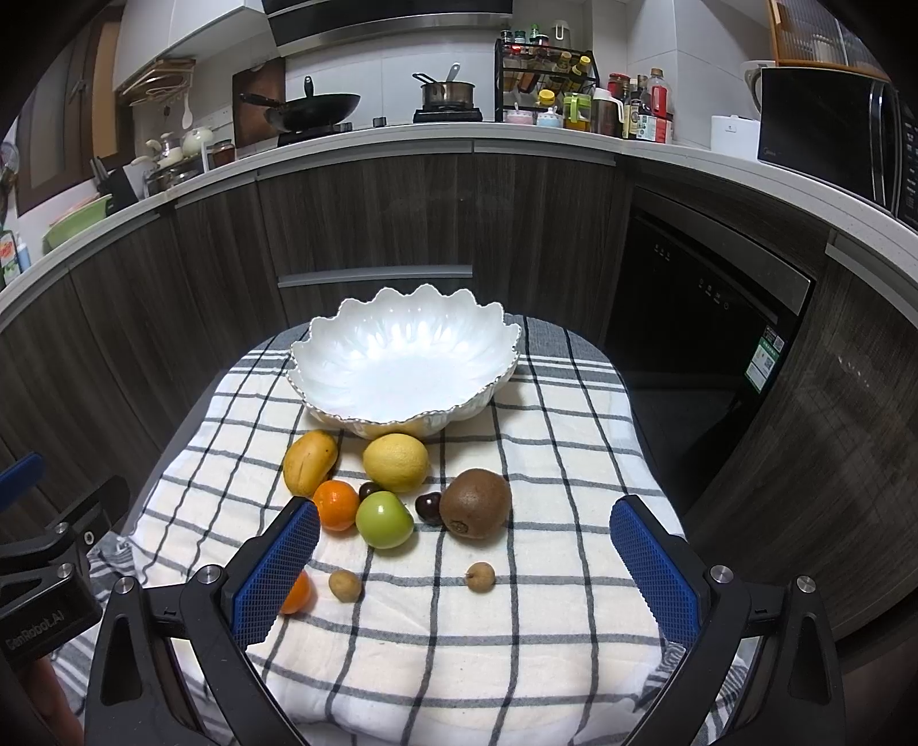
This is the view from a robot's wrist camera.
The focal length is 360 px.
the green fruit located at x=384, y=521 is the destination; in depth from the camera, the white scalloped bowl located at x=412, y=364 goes closer
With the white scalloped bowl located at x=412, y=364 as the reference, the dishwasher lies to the right in the picture.
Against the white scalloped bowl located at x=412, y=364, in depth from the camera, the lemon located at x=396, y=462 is closer.
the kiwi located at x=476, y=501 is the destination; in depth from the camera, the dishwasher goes closer
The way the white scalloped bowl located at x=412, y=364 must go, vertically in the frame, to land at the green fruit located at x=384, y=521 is down.
